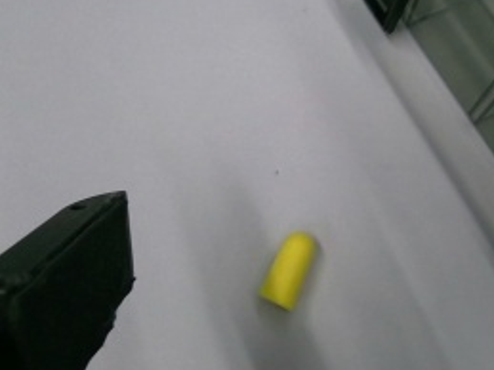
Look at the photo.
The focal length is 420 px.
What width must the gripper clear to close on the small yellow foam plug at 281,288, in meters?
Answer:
0.011 m
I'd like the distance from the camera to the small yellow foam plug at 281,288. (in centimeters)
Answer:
12.8 cm
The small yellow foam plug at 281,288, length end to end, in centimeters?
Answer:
2.5 cm
